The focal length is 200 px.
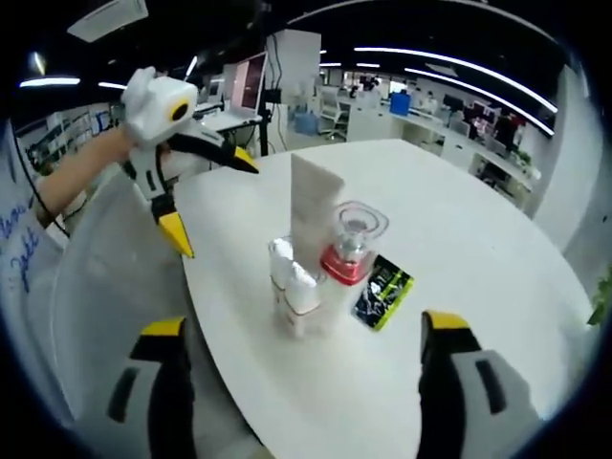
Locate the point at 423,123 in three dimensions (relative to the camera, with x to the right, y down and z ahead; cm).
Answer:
(154.3, -135.8, 203.1)

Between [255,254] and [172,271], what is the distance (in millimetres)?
157

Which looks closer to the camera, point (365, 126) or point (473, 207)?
point (473, 207)

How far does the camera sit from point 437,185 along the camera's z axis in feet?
1.843

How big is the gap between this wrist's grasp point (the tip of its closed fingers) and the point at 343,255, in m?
0.042

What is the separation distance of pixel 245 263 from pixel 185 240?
14.9cm

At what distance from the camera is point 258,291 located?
27.0cm

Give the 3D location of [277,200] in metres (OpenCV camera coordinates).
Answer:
(-0.060, -0.062, 0.446)

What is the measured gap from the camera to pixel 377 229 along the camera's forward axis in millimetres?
125

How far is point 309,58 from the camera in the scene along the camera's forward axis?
3.385 m

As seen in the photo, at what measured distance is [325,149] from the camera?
726 mm

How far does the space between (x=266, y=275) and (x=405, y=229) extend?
11.42 inches

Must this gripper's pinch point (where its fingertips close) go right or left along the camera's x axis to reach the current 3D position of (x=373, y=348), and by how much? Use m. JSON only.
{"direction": "right", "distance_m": 0.074}

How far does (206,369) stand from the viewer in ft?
0.574

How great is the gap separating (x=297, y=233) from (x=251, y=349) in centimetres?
15.3

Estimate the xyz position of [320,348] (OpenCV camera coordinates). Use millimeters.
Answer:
(19, 144, 209)

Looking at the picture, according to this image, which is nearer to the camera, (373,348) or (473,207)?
(373,348)

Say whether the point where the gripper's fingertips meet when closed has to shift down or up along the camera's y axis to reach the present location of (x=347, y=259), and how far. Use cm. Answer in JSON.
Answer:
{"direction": "up", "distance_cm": 3.2}

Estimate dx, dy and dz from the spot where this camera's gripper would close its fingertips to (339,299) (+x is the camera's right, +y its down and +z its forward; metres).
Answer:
(0.018, 0.006, 0.033)

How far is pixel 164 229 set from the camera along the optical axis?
0.155 meters

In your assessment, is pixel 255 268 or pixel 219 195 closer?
pixel 255 268

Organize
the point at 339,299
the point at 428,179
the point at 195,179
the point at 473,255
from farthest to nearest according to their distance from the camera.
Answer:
1. the point at 428,179
2. the point at 195,179
3. the point at 473,255
4. the point at 339,299

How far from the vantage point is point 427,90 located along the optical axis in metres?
3.659

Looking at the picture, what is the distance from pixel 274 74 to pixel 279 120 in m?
2.690

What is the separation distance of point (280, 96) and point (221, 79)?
3.165m

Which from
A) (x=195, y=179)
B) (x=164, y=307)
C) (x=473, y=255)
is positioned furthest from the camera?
(x=195, y=179)

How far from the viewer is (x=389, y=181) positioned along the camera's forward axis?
0.549 m
